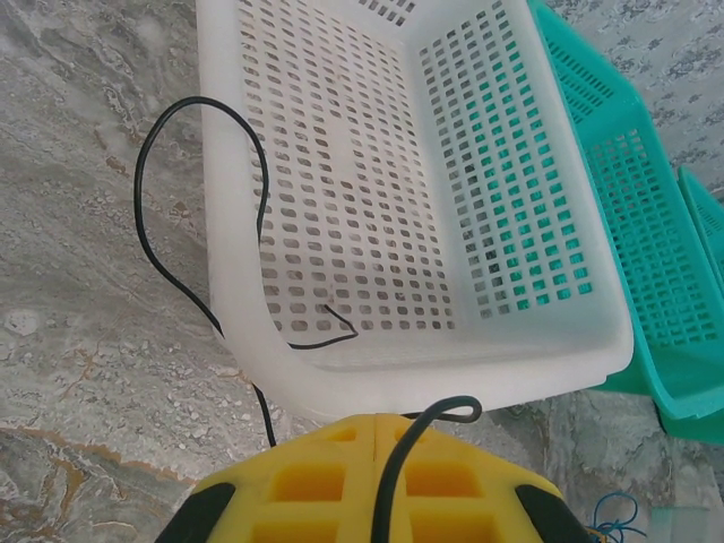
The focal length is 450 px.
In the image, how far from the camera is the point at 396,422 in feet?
0.278

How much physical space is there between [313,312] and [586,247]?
0.602 feet

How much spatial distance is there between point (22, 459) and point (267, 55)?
258mm

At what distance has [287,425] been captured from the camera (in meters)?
0.224

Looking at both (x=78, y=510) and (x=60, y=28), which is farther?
(x=60, y=28)

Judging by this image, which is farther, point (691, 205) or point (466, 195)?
point (691, 205)

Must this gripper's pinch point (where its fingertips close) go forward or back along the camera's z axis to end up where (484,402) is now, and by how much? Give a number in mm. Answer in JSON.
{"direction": "forward", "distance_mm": 72}

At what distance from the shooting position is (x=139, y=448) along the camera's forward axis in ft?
0.590

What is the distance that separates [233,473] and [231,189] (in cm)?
8.0

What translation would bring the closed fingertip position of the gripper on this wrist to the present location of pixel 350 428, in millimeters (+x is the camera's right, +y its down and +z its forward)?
(-5, -6, -10)

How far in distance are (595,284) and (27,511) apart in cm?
30.5

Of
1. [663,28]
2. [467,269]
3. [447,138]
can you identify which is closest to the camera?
[467,269]

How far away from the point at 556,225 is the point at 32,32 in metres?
0.314

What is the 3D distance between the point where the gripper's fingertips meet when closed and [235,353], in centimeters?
4.3

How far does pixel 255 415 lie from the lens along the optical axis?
215 millimetres

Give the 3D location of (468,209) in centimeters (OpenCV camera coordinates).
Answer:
(7.9, -4.8, 34.5)

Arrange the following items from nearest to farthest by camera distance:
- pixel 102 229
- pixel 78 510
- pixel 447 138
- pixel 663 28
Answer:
pixel 78 510, pixel 102 229, pixel 447 138, pixel 663 28

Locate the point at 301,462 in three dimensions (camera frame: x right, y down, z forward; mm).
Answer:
(-11, 30, 71)

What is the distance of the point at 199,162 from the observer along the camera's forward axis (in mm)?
240

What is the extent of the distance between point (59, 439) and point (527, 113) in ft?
1.114

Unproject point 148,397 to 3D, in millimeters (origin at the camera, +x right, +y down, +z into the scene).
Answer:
(-93, 53, 188)

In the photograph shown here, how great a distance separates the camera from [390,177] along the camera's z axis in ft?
1.080

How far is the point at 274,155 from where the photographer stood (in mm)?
265

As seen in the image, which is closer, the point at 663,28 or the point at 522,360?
the point at 522,360

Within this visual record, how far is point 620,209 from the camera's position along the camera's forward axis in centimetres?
51.8

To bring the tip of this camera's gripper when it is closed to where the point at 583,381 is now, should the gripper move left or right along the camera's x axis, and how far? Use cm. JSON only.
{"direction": "right", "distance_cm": 10.4}

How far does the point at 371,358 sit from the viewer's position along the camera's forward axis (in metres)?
0.264
